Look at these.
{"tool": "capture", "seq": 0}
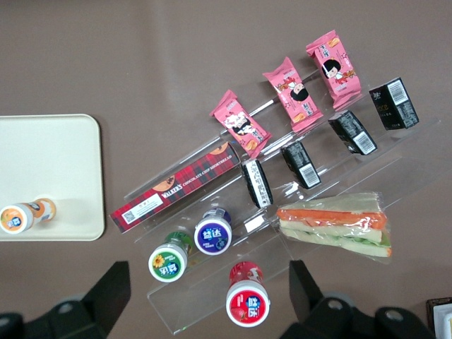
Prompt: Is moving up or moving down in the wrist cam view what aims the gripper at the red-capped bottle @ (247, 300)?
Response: Go down.

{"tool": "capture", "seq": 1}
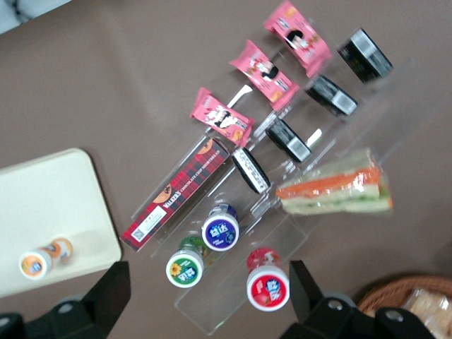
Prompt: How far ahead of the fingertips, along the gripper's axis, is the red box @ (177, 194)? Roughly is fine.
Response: Approximately 0.30 m.

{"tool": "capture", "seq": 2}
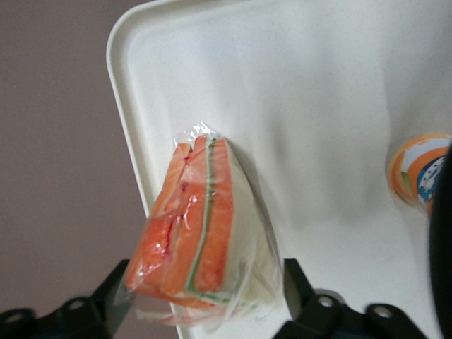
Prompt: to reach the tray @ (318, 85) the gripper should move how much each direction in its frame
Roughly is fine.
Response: Roughly 0.07 m to the right, 0.10 m up and 0.03 m forward.

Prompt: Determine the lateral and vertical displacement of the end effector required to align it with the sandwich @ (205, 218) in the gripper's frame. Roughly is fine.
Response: 0.00 m to the left and 0.03 m up, then it's aligned.

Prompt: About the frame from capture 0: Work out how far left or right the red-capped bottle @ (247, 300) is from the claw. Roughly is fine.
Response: Maybe 0.03 m to the right.

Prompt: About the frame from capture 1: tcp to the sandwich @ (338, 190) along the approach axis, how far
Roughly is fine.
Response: The sandwich @ (338, 190): 0.18 m.

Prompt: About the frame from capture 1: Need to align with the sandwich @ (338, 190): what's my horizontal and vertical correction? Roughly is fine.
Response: Translate 0.14 m to the right and 0.01 m up.

